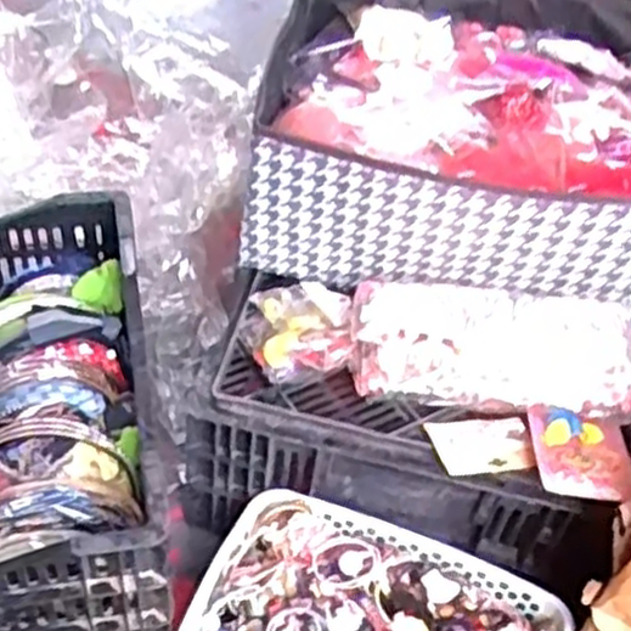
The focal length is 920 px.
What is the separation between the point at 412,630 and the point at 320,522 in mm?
130

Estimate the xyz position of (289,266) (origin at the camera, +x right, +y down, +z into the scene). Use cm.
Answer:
(-2.5, -4.6, 87.8)

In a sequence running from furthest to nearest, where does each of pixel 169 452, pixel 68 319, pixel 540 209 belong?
pixel 169 452 > pixel 68 319 > pixel 540 209

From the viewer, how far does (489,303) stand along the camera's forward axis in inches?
31.07

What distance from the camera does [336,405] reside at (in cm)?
83.8

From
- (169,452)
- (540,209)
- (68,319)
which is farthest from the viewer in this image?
(169,452)

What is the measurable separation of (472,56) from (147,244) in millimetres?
427

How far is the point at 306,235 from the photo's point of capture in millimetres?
836

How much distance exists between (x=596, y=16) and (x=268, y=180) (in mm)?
413

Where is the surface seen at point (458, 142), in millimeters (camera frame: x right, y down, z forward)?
(122, -147, 805)

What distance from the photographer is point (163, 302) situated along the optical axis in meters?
1.065

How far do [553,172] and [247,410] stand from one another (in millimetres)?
324

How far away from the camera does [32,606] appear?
2.172ft

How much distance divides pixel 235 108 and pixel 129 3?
1.950 ft

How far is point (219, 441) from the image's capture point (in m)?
0.810

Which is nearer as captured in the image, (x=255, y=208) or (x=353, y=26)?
(x=255, y=208)

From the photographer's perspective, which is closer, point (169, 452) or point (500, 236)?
point (500, 236)

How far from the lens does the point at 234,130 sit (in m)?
1.236

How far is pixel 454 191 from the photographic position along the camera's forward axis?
0.747m

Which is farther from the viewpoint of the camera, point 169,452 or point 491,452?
point 169,452

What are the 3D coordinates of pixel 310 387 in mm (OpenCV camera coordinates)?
(-5, 65, 827)

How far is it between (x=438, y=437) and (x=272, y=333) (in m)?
0.172

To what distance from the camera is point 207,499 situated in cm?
88.7
